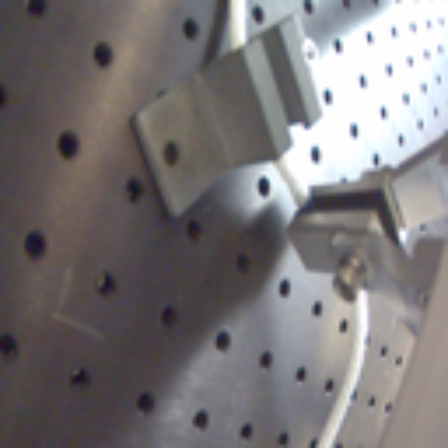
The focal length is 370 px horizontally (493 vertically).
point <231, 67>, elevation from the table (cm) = 2.1
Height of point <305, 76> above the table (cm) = 2.8
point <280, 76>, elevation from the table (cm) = 2.2
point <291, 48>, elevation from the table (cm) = 2.8
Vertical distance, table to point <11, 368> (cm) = 0.0
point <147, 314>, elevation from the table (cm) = 0.0
